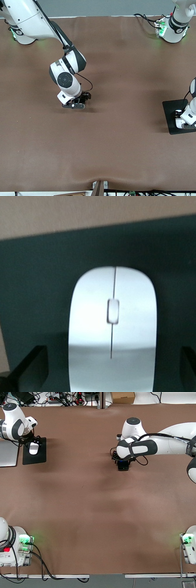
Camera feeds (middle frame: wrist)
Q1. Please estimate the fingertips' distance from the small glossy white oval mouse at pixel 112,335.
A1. Roughly 2.7 cm

